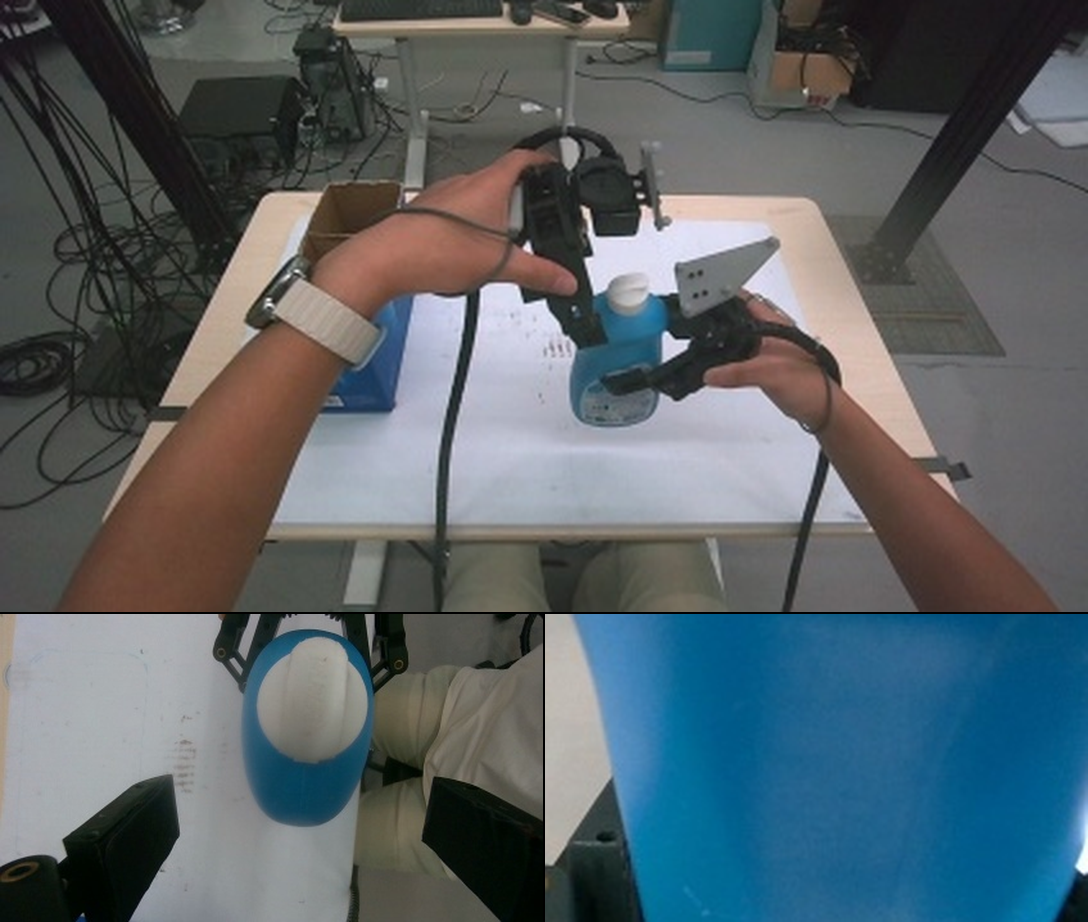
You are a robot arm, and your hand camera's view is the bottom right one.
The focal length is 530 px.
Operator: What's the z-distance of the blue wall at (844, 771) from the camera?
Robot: approximately 2.0 inches
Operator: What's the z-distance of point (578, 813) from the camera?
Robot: approximately 40.5 inches
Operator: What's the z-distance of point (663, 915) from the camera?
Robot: approximately 2.7 inches
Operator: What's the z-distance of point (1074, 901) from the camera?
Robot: approximately 3.2 inches
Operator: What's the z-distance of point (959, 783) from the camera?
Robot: approximately 2.0 inches
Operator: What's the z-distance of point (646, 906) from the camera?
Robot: approximately 2.8 inches
